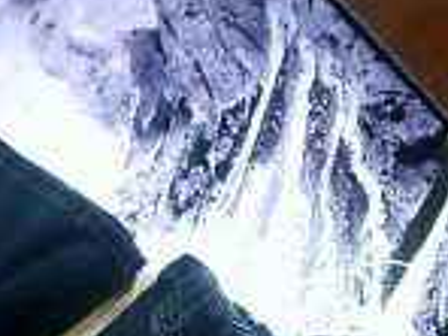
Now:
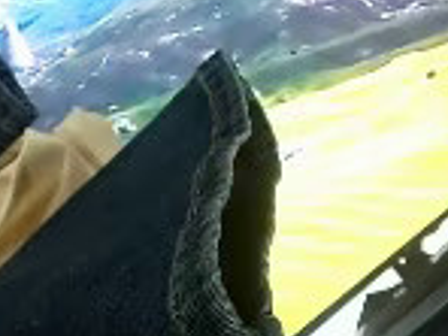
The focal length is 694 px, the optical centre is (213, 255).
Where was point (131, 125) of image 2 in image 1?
hidden
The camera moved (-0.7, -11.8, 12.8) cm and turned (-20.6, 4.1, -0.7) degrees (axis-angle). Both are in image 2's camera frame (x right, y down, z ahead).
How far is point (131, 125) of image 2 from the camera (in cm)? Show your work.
In image 1: hidden, so can't triangulate
Estimated depth ~ 48.9 cm
